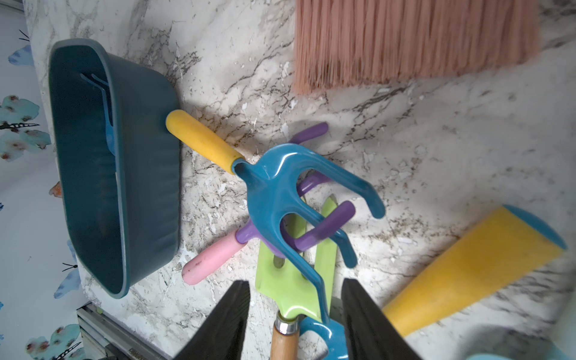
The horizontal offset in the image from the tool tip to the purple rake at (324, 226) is 2 centimeters to the right.
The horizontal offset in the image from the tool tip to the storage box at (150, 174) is 14 centimeters to the left.
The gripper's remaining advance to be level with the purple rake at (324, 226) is 3 centimeters.
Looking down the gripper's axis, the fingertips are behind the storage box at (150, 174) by 12 centimeters.
